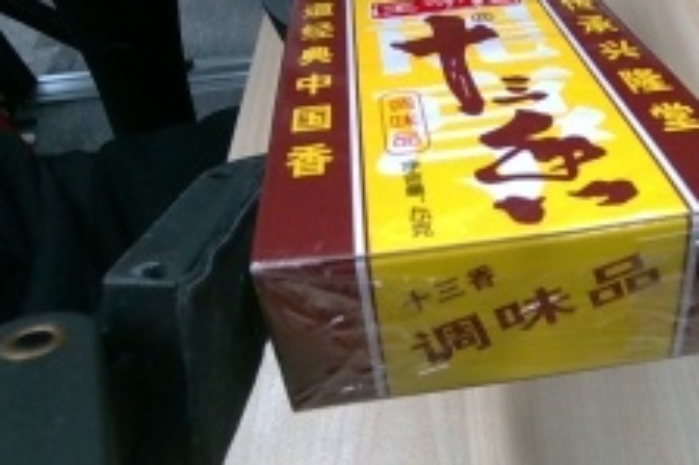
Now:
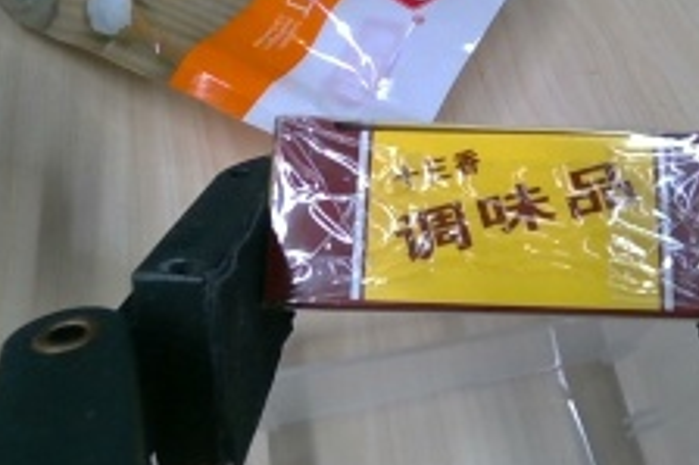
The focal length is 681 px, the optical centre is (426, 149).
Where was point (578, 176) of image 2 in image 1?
moved
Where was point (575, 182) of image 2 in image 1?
moved
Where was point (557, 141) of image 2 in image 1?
moved
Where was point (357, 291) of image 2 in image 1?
moved
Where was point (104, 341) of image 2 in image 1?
on the gripper
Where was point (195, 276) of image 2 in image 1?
on the gripper
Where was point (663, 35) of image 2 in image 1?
out of view
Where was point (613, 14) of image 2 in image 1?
out of view
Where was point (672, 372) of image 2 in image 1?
out of view
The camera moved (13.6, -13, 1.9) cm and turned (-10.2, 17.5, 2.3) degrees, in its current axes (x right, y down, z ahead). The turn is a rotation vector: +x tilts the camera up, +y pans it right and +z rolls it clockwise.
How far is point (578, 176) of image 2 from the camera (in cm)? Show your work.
In image 1: it moved, so can't triangulate
Estimated depth: about 7.9 cm
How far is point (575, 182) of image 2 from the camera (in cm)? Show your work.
In image 1: it moved, so can't triangulate
Estimated depth: about 7.8 cm
